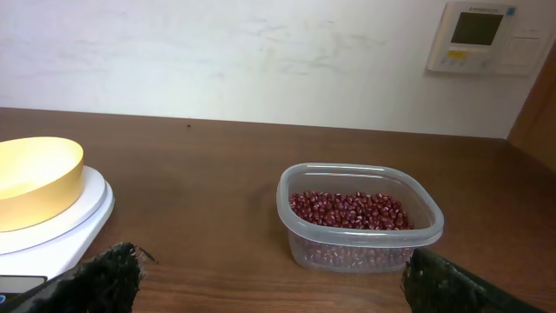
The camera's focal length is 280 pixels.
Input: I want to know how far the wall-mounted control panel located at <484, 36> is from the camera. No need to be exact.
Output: 53cm
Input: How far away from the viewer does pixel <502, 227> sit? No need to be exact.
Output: 38cm
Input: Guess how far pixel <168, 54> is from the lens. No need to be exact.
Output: 55cm
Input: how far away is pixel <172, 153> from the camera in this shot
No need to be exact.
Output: 48cm
